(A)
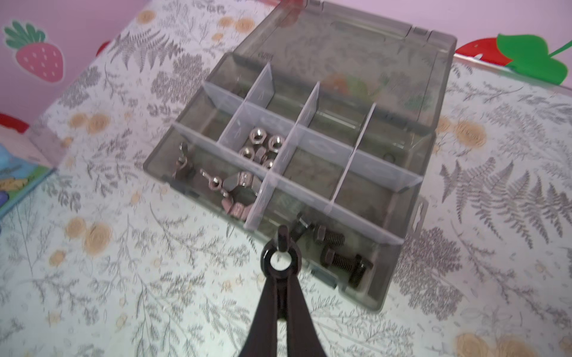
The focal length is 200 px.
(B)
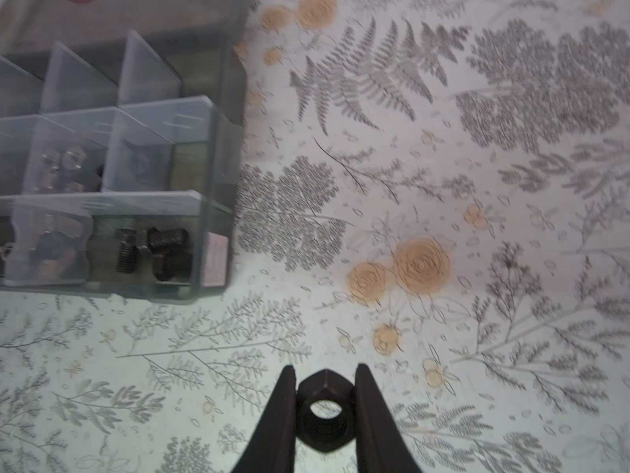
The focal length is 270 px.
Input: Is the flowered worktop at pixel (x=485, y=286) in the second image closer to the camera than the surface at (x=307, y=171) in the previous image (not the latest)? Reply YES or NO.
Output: YES
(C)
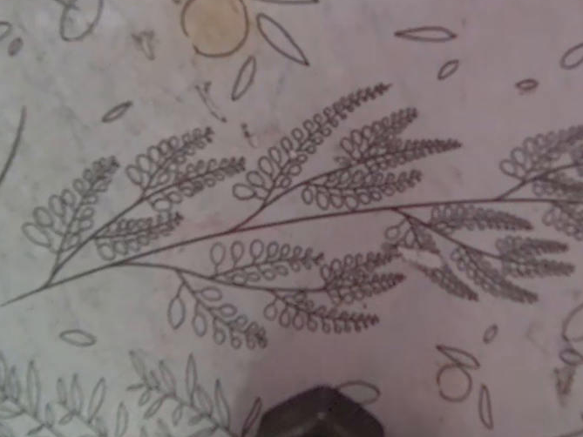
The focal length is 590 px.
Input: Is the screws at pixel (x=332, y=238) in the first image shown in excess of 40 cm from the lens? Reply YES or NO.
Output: NO
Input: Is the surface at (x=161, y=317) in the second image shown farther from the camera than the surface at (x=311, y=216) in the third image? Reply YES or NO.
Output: YES
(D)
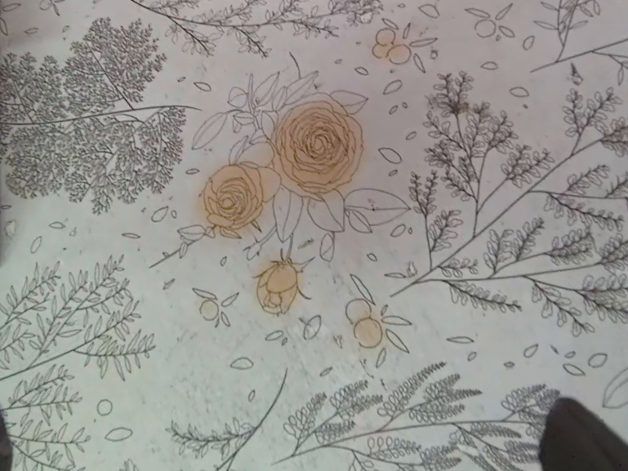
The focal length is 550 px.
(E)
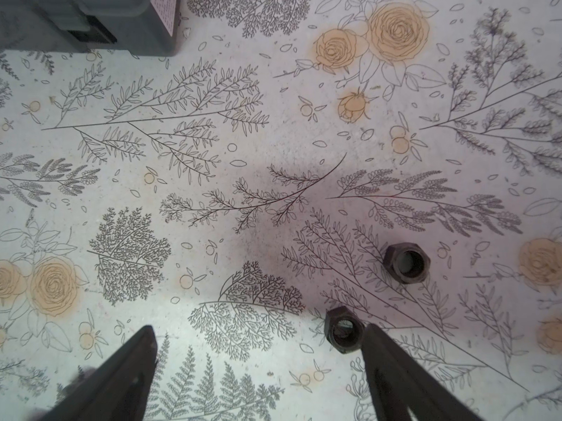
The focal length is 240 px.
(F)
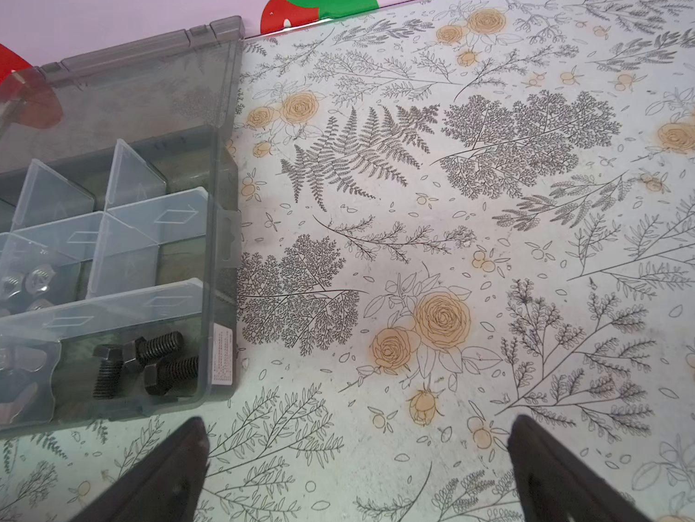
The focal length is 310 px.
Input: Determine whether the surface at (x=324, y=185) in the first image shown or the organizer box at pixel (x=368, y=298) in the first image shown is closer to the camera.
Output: The organizer box at pixel (x=368, y=298) in the first image shown
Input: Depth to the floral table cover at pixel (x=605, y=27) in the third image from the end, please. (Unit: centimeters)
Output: 21.9 cm
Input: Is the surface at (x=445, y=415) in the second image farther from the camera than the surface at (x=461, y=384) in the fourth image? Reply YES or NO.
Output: NO
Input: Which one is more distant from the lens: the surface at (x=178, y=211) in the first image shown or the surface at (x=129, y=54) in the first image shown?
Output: The surface at (x=129, y=54) in the first image shown
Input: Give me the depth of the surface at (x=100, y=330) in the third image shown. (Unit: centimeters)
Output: 10.4 cm
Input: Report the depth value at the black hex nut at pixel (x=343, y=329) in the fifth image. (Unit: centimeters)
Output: 15.3 cm
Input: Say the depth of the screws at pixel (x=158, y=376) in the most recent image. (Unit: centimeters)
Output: 21.5 cm
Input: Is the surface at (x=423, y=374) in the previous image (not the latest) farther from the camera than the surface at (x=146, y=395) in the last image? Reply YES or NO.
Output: NO
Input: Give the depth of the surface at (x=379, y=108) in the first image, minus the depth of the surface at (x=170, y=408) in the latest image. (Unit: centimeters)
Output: 6.1 cm
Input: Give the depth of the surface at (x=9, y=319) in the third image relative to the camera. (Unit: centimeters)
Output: 10.5 cm
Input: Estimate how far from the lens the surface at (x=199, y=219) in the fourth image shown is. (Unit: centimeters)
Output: 23.6 cm
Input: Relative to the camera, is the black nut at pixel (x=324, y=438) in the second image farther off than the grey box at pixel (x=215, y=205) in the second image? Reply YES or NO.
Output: NO
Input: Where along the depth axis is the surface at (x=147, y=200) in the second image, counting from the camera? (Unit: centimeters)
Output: 19.4 cm
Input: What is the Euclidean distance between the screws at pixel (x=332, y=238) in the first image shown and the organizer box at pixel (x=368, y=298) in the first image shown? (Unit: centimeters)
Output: 6.2 cm
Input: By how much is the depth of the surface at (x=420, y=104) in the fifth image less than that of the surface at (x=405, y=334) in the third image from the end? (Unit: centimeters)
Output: 6.0 cm
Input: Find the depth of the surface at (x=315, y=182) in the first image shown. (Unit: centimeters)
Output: 27.0 cm
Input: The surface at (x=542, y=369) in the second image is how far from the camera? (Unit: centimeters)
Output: 16.6 cm
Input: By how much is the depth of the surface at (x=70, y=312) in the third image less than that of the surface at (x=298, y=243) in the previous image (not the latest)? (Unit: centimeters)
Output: 5.3 cm
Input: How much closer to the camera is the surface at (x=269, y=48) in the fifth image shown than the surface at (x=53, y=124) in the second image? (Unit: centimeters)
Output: 6.3 cm
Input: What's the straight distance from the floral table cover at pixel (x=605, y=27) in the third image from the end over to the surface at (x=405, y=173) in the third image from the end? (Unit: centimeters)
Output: 9.7 cm
